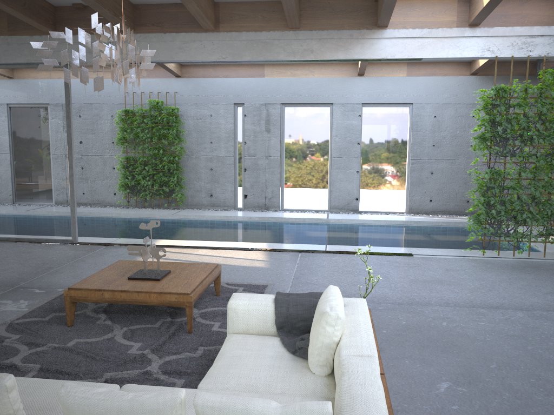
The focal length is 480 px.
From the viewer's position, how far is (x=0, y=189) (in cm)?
755

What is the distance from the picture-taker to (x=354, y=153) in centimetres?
1089

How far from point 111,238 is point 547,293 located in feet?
20.8

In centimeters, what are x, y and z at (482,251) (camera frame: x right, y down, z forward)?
(283, 61, 660)

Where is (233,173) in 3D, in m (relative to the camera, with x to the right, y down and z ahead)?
(-1.02, -0.81, 11.28)

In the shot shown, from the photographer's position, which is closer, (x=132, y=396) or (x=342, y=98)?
(x=132, y=396)

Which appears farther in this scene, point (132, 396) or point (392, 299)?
point (392, 299)

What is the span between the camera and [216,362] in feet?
9.33

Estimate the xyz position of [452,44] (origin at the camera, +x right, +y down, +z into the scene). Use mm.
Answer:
(2330, -2165, 6367)

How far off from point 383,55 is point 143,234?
5061mm

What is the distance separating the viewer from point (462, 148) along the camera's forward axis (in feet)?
34.8

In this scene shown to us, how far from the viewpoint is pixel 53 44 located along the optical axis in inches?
129

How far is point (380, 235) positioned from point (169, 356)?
19.1 ft

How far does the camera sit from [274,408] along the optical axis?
171 cm

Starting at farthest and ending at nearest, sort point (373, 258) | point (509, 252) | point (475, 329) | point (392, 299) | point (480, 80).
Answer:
point (480, 80) > point (509, 252) > point (373, 258) > point (392, 299) > point (475, 329)

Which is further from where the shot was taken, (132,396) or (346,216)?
(346,216)

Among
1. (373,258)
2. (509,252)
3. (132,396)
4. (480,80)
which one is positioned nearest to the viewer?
(132,396)

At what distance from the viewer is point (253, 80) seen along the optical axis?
1094 centimetres

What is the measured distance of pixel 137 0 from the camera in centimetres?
663

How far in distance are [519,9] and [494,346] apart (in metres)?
4.59

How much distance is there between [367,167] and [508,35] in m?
4.98

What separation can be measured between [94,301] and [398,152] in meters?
8.31

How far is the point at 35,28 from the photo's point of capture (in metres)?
6.98
